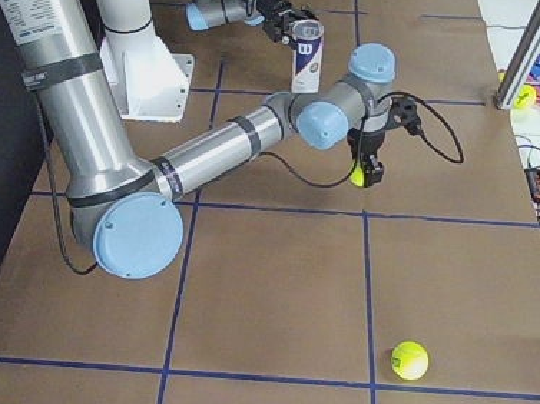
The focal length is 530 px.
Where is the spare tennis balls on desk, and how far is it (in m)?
(527, 96), 1.550 m
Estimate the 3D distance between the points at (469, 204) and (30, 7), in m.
1.027
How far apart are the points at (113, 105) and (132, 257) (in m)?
0.189
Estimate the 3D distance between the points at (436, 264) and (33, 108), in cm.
87.2
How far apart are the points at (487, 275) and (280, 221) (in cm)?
47.1
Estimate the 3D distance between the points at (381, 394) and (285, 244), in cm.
38.0
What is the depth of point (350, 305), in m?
1.106
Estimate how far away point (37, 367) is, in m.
1.029
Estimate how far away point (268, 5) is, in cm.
132.9
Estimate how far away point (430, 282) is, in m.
1.137
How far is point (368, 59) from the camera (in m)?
0.870
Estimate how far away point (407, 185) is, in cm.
129.3
